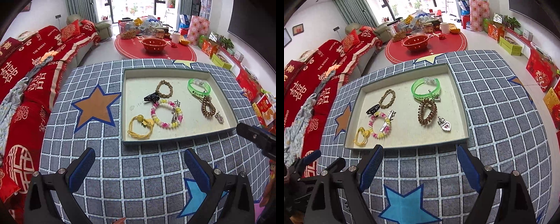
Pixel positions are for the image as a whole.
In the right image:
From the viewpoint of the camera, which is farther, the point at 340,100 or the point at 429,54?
the point at 429,54

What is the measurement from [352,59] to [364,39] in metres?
0.703

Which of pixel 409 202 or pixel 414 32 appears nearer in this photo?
pixel 409 202

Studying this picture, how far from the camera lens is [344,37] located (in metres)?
1.610

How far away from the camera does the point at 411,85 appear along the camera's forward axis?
0.303 metres

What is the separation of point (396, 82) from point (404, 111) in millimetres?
121

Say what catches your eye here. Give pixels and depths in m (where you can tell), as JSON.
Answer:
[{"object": "green bangle", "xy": [425, 88]}, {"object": "heart pendant", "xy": [445, 124], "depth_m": 0.216}, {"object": "brown coil tie", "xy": [427, 112]}, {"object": "shallow cream-lined tray", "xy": [406, 135], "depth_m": 0.228}, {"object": "pink-and-yellow bead bracelet", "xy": [380, 124]}]

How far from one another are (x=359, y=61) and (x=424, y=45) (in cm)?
109.9

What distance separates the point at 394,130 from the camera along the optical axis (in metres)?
0.241

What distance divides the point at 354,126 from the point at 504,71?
19.11 inches

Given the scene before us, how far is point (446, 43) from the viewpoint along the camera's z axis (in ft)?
2.093

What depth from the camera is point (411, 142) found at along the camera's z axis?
0.712 feet

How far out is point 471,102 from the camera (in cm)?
23.3

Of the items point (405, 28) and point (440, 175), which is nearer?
point (440, 175)

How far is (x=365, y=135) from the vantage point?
0.800ft

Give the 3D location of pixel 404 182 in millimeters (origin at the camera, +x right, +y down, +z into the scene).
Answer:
(-33, 136, 178)

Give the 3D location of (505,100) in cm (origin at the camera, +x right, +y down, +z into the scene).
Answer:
(20.3, -3.1, 20.9)

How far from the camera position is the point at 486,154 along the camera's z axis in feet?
0.553
